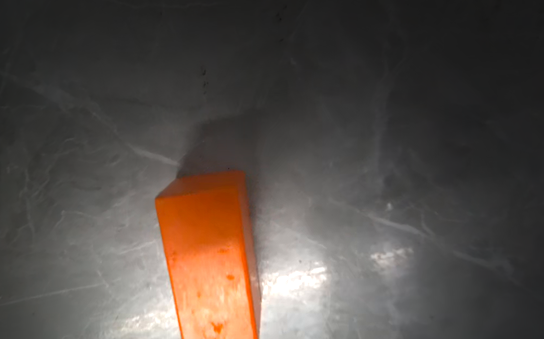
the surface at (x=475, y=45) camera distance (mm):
149
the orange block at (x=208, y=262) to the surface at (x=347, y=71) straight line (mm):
83
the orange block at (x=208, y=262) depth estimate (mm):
128
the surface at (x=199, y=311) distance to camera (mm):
131
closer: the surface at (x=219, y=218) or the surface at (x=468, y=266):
surface at (x=219, y=218)
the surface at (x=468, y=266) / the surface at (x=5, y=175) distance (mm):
202
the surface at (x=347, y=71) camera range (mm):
148
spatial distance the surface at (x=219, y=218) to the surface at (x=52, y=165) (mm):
84
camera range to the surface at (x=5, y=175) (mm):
149
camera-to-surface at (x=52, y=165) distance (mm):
149
